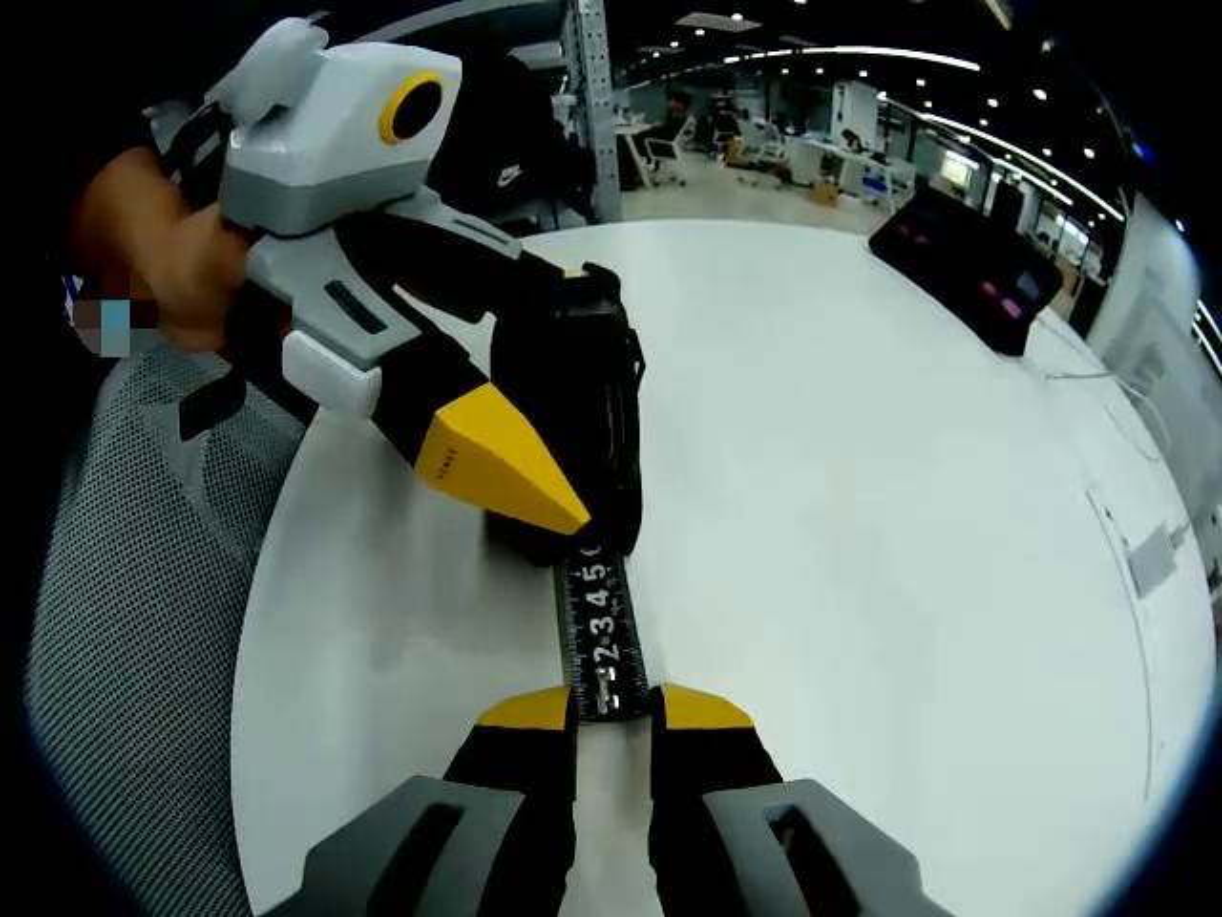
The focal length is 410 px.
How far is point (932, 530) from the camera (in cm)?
15.1
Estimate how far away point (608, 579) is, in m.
0.139
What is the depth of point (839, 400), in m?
0.201
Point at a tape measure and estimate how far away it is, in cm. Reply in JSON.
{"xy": [600, 644], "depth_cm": 11.8}
